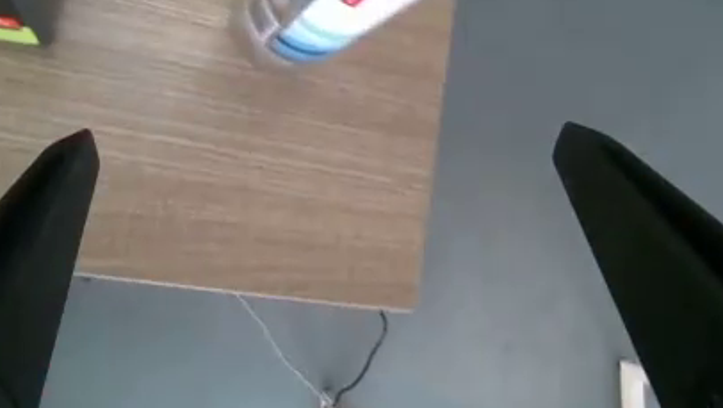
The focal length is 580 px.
the spot at (38, 50) vs the spot at (271, 255), which is further away
The spot at (271, 255)
What's the straight distance from the spot at (184, 163) over to the spot at (38, 50)? Roughly is fine. Spell it out.
Nine centimetres
Can you estimate how far the spot at (284, 106) is from the spot at (317, 120)? Roughly is fine. Spell it out.
Two centimetres
Measured from the camera, is the spot at (111, 187) farther than the spot at (348, 170)?
No
How far away does the spot at (284, 106) sit from the point where this was shot? Roughly is fine. Spell it out.
Thirty-three centimetres
What depth does the camera see the spot at (317, 120) at? Roughly is fine. Spell it out.
Thirty-four centimetres
Is the spot at (184, 163) more than 43 centimetres from where the picture was taken?
No
Please compute the straight-line distance between the spot at (348, 170) and the spot at (271, 255). Roughly is fine. Spell it out.
Seven centimetres
